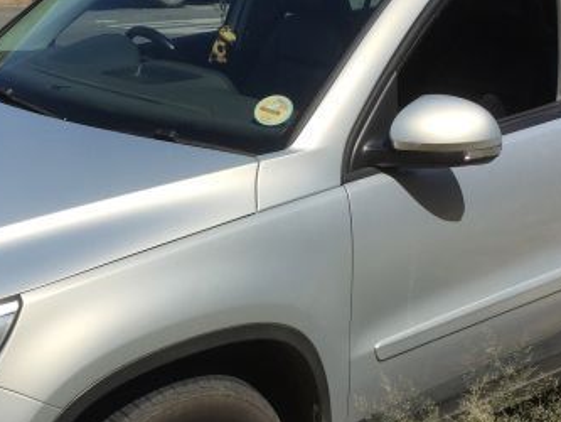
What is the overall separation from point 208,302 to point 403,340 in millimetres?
740

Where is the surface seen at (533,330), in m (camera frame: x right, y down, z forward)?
(0.75, 0.35, 3.68)

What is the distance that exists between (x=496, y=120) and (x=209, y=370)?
1.15 metres

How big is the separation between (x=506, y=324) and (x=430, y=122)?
789 mm

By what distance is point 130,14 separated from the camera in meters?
3.98

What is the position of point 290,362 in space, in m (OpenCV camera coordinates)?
(0.02, 0.37, 3.01)

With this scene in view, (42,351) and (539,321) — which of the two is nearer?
(42,351)

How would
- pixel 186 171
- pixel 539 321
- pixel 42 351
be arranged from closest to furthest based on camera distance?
pixel 42 351 < pixel 186 171 < pixel 539 321

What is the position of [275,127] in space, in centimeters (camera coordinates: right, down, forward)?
(-1, -22, 316)

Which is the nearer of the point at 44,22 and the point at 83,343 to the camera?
the point at 83,343

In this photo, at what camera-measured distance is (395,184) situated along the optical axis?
3.19 meters

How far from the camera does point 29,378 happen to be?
2.45 metres

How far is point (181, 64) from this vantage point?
3623 mm

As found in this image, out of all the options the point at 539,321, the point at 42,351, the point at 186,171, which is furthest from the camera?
the point at 539,321

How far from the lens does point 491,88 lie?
3.67 meters

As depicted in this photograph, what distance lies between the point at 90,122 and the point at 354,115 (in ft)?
2.38

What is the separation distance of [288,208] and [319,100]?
0.37 m

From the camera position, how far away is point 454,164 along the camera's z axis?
3138mm

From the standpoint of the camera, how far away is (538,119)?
366 centimetres

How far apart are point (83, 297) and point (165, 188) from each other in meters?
0.39

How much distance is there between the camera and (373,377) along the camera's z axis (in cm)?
321

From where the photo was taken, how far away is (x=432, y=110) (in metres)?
3.10
